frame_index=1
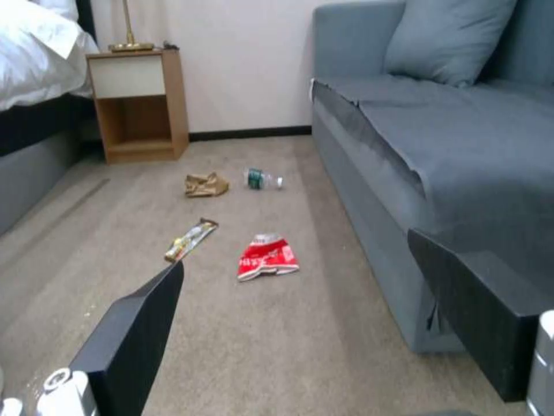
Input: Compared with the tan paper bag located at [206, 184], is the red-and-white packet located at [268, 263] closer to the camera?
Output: Yes.
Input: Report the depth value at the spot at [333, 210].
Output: 1.024 m.
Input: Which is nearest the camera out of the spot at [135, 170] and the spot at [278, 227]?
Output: The spot at [278, 227].
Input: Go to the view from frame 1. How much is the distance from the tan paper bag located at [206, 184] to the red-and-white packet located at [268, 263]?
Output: 0.514 m.
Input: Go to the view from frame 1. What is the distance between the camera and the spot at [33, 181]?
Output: 1.158 m.
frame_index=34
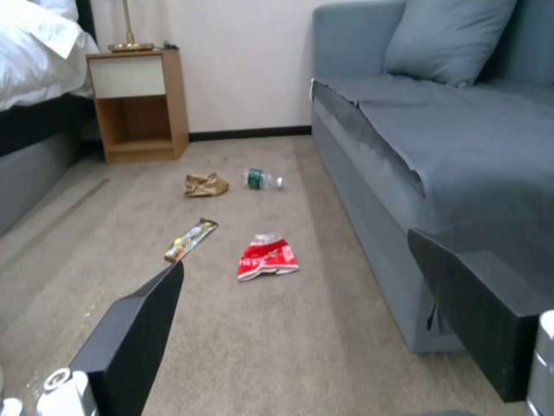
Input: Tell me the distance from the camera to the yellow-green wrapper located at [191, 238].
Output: 0.900 m.
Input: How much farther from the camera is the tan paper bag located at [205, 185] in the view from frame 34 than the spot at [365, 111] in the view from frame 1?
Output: 0.456 m.
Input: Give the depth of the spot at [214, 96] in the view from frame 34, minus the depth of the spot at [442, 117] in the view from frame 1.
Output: 1.144 m.
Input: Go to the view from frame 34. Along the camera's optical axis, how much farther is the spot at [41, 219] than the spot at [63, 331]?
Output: 0.438 m.
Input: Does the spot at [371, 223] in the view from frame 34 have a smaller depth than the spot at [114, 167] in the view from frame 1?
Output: Yes.
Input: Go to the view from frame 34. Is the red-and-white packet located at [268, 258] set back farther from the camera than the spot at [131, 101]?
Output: No.
